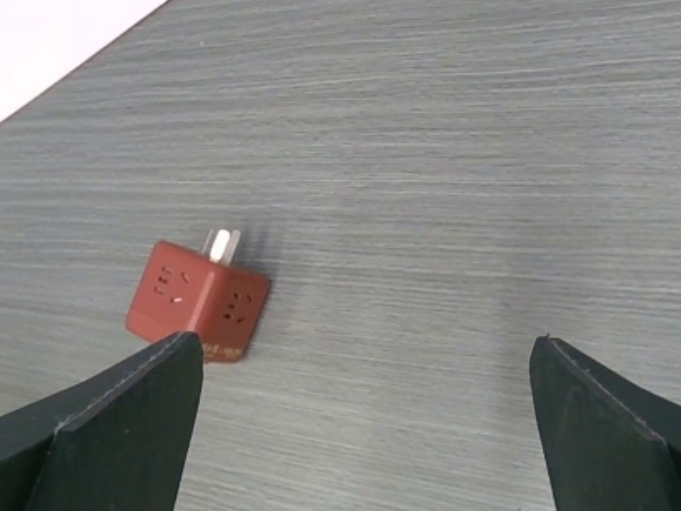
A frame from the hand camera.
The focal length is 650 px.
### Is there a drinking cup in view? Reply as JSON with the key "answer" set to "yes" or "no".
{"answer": "no"}

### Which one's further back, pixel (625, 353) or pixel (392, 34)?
Pixel (392, 34).

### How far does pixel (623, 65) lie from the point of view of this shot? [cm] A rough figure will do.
34 centimetres.

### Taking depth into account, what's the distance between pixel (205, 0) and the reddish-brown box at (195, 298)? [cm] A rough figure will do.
24 centimetres.

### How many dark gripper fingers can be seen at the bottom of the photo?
Two fingers

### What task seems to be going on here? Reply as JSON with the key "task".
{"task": "reaching for or picking up a red plug adapter"}

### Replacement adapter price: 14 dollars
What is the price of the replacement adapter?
The replacement adapter costs 14 dollars.

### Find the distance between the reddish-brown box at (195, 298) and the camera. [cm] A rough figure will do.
37 centimetres.

